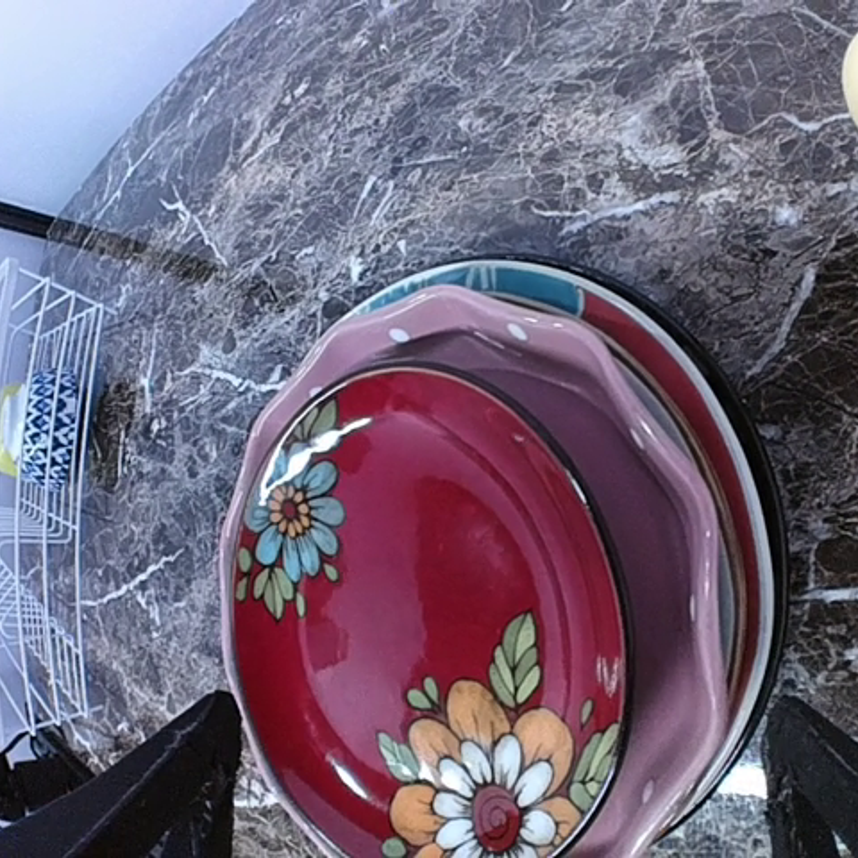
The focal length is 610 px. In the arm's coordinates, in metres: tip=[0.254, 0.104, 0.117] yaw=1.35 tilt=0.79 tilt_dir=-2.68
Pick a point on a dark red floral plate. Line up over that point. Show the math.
Dark red floral plate: at (424, 630)
Going straight down, the gripper lands at: (599, 685)
Offset right in the image: about -0.061 m
Offset up in the image: about 0.005 m
Image right, in the arm's axes = (cos(yaw), sin(yaw)) = (cos(1.35), sin(1.35)) = (0.219, 0.976)
Image up, in the arm's axes = (-sin(yaw), cos(yaw)) = (-0.976, 0.219)
Move = offset right * image right + offset up * image up = -0.061 * (0.219, 0.976) + 0.005 * (-0.976, 0.219) = (-0.018, -0.058) m
Target = tip + move = (0.254, 0.104) + (-0.018, -0.058) = (0.236, 0.046) m
Length of the move = sqrt((-0.018)^2 + (-0.058)^2) = 0.061 m
Lined up already (within 0.02 m)? 0.061 >= 0.02, so no
